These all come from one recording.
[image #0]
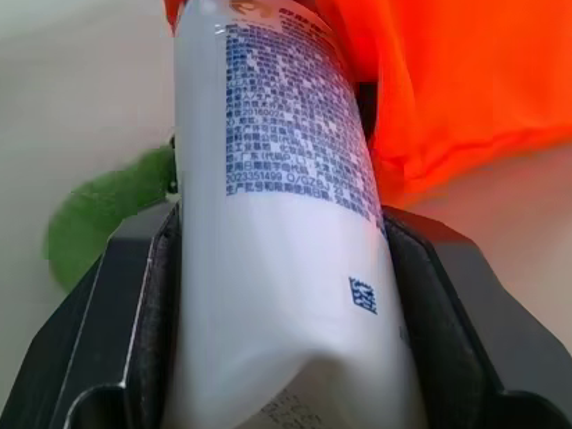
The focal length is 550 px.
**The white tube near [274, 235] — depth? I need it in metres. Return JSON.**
{"answer_m": 0.067}

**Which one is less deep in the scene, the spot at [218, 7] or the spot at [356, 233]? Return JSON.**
{"answer": "spot at [356, 233]"}

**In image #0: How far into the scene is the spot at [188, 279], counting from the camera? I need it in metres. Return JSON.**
{"answer_m": 0.069}

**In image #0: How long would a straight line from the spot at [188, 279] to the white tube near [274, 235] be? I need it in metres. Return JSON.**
{"answer_m": 0.013}

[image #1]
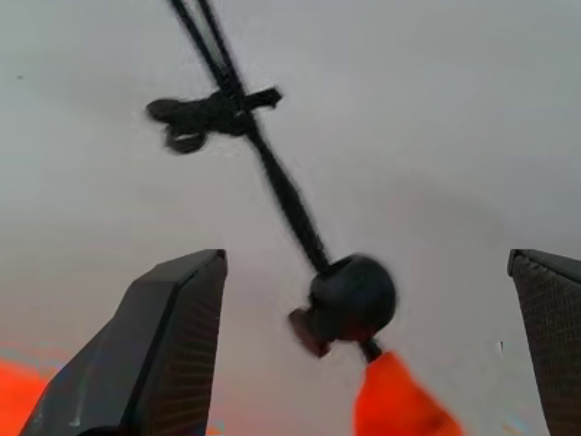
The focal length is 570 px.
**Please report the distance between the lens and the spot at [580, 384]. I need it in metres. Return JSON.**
{"answer_m": 0.077}

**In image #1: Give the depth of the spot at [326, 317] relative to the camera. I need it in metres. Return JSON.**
{"answer_m": 0.109}

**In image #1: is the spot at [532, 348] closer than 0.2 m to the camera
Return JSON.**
{"answer": true}

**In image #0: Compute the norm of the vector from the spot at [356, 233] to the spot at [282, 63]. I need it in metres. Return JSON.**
{"answer_m": 0.034}

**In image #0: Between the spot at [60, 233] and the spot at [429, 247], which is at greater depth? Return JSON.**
{"answer": "spot at [60, 233]"}

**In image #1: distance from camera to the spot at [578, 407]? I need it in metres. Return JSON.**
{"answer_m": 0.077}

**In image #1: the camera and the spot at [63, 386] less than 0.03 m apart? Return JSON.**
{"answer": false}

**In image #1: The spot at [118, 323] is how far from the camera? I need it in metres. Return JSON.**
{"answer_m": 0.073}

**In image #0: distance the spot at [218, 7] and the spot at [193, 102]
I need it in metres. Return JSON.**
{"answer_m": 0.023}

